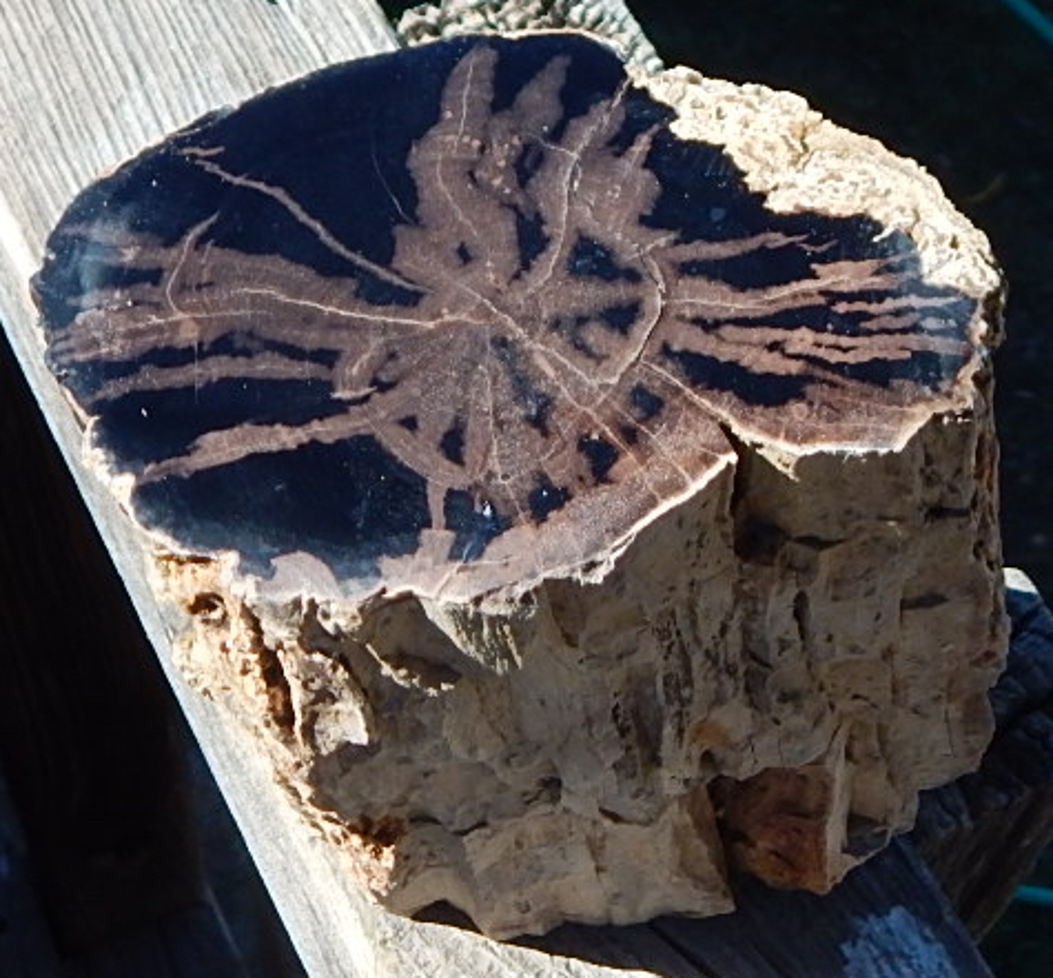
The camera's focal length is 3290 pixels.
the petrified wood log at (x=555, y=466) camera range: 45.0 cm.
the petrified wood log at (x=555, y=466) span across: 14.7 cm.
the wooden plank at (x=839, y=928) camera distance: 49.0 cm.
